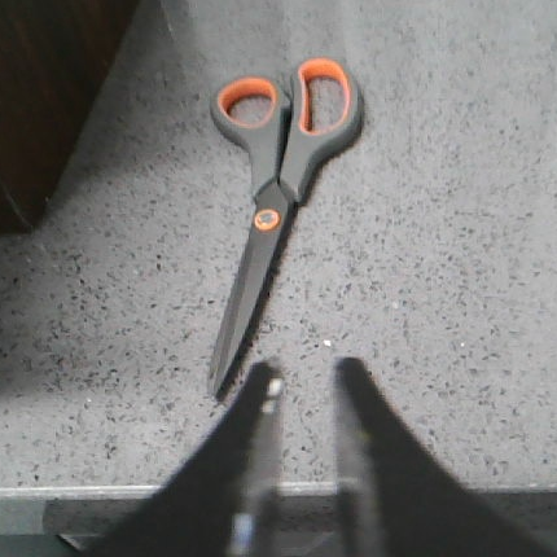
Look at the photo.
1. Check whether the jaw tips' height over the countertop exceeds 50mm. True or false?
true
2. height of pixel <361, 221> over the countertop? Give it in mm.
0mm
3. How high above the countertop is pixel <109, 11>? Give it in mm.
23mm
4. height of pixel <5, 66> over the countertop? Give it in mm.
65mm
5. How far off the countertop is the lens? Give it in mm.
201mm
